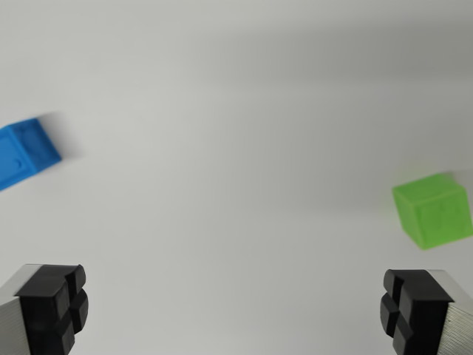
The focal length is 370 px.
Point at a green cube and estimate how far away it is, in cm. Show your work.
Pixel: (435, 210)
Endpoints: (424, 177), (444, 243)
Size in pixels = √((444 - 424)² + (243 - 177)²) = 69 px
True size ≈ 7.3 cm
Distance = focal length · true size / size in pixels = 370 · 7.3 / 69 = 39.1 cm
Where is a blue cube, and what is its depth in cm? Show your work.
Pixel: (23, 154)
Endpoints: (7, 125), (31, 175)
Size in pixels = √((31 - 7)² + (175 - 125)²) = 55 px
True size ≈ 5.4 cm
Distance = focal length · true size / size in pixels = 370 · 5.4 / 55 = 36.3 cm
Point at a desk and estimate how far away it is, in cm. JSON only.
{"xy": [236, 134], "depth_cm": 41.2}
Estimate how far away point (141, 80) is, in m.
0.401
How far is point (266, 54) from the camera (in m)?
0.388
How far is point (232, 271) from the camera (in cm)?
46.0
